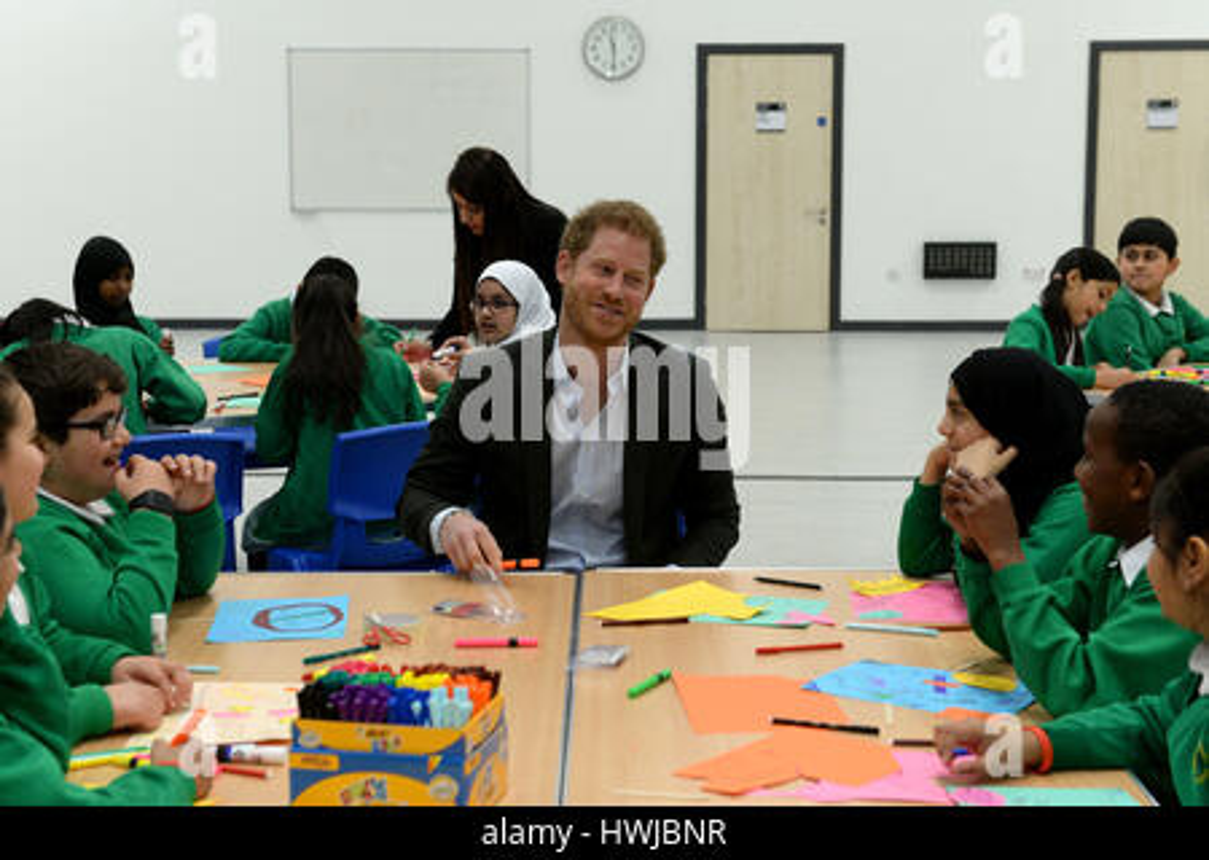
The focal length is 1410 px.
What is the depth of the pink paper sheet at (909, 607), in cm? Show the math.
Edges: (850, 604), (965, 604)
Real size across the view ≈ 20.1 cm
Size in the image = 965 − 850 = 115 px
Depth = focal length × real size ÷ size in the image = 1410 × 20.1 ÷ 115 = 246.4 cm
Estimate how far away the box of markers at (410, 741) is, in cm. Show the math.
Edges: (291, 733), (507, 733)
Real size across the view ≈ 22.3 cm
Size in the image = 507 − 291 = 216 px
Depth = focal length × real size ÷ size in the image = 1410 × 22.3 ÷ 216 = 145.6 cm
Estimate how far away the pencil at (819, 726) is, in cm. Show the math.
Edges: (771, 721), (880, 731)
Real size across the view ≈ 14.5 cm
Size in the image = √((880 − 771)² + (731 − 721)²) = 109 px
Depth = focal length × real size ÷ size in the image = 1410 × 14.5 ÷ 109 = 187.6 cm
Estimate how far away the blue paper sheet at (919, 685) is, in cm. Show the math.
Edges: (818, 675), (1031, 704)
Real size across the view ≈ 30.9 cm
Size in the image = √((1031 − 818)² + (704 − 675)²) = 215 px
Depth = focal length × real size ÷ size in the image = 1410 × 30.9 ÷ 215 = 202.6 cm
